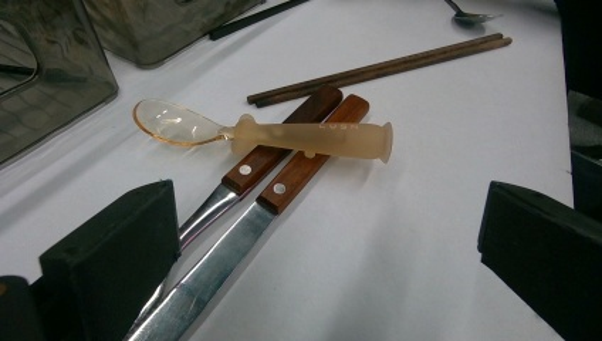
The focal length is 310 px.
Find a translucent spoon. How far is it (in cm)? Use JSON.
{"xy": [172, 124], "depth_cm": 15.8}
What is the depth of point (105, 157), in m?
0.159
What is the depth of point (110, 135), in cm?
16.9
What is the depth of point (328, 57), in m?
0.238
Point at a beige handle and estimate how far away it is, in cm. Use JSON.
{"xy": [349, 139], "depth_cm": 14.9}
